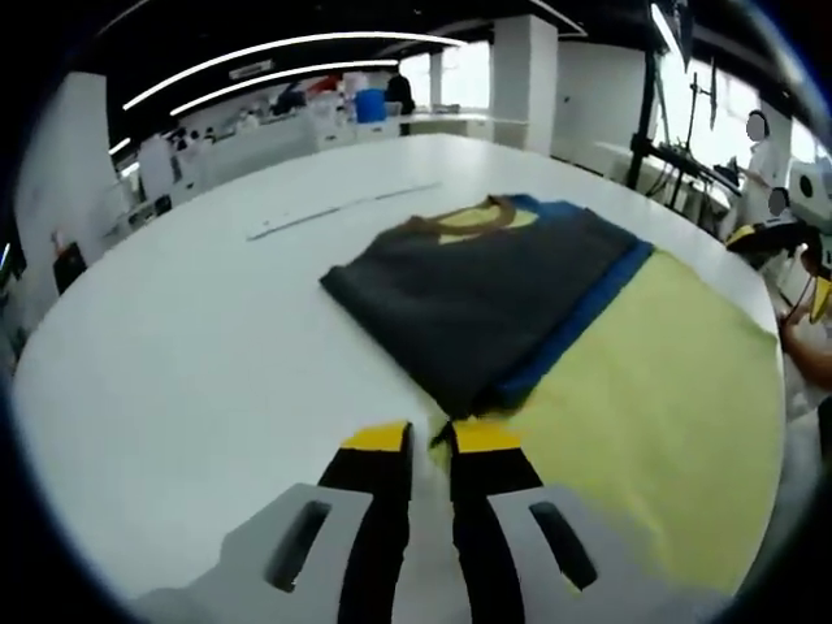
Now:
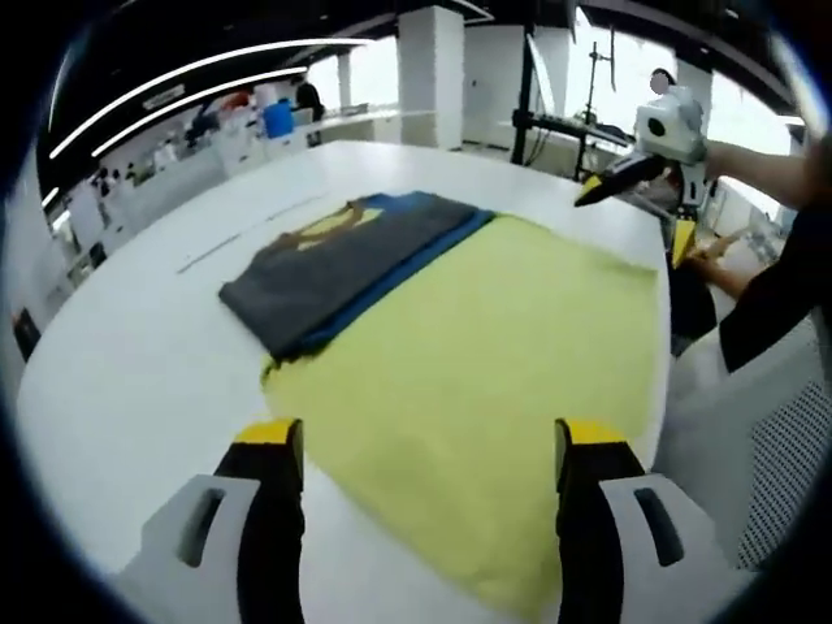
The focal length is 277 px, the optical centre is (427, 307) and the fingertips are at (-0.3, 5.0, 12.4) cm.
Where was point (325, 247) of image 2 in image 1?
[478, 246]
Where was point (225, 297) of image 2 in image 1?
[333, 285]
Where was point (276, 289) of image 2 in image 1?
[421, 291]
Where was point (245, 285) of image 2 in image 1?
[368, 275]
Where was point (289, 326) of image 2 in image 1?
[465, 356]
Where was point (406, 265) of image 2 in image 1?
[594, 294]
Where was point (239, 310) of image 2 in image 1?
[360, 308]
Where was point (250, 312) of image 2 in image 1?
[387, 317]
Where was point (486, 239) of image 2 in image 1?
[655, 277]
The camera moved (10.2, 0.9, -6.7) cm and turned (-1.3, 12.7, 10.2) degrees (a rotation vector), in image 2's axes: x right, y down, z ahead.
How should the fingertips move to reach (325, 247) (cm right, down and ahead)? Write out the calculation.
Same point in image 1: (478, 246)
Lens distortion: too large to triangulate
Estimated depth ≈ 30.0 cm
Right of the camera ≈ -11.8 cm
Down from the camera ≈ -7.0 cm
From the fingertips = (right, down, depth) - fingertips = (-11.8, -7.0, 30.0) - (-0.3, 5.0, 12.4) = (-11.5, -12.0, 17.6) cm
Is that point where the fingertips would close? no
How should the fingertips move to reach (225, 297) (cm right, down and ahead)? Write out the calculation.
Same point in image 1: (333, 285)
Lens distortion: too large to triangulate
Estimated depth ≈ 24.5 cm
Right of the camera ≈ -22.2 cm
Down from the camera ≈ -1.2 cm
From the fingertips = (right, down, depth) - fingertips = (-22.2, -1.2, 24.5) - (-0.3, 5.0, 12.4) = (-21.9, -6.2, 12.1) cm
Is that point where the fingertips would close? no
